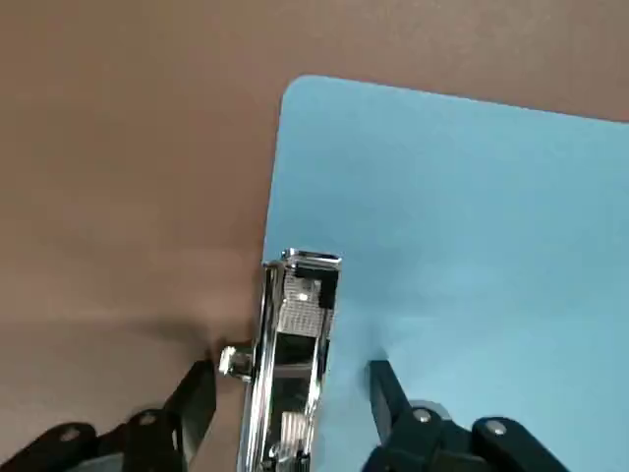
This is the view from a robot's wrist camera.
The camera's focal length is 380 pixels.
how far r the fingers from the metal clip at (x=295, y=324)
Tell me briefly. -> The distance separating the metal clip at (x=295, y=324) from the fingertips is 2.9 centimetres.
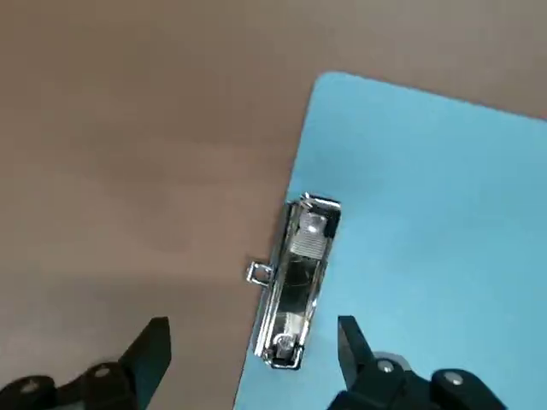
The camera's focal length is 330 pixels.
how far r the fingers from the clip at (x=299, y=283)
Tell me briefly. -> The distance separating the clip at (x=299, y=283) from the fingertips is 3.2 centimetres.
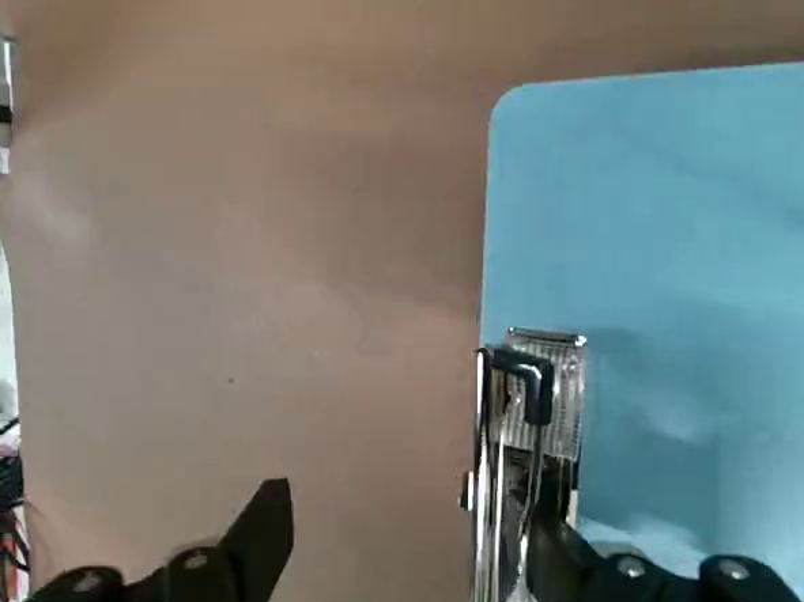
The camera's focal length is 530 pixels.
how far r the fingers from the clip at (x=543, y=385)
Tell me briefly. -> The distance separating the clip at (x=543, y=385) from the fingertips is 5.4 centimetres.
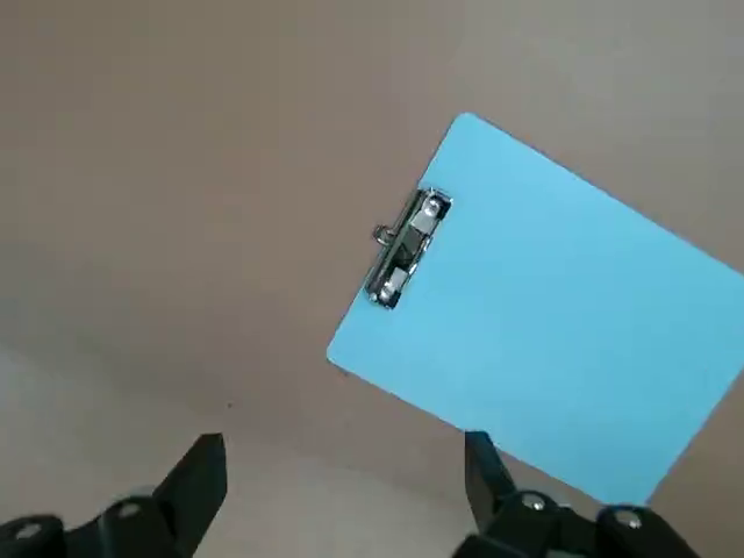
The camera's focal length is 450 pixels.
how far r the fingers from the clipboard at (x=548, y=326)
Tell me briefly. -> The distance separating the clipboard at (x=548, y=326) from the fingertips is 25.8 centimetres.
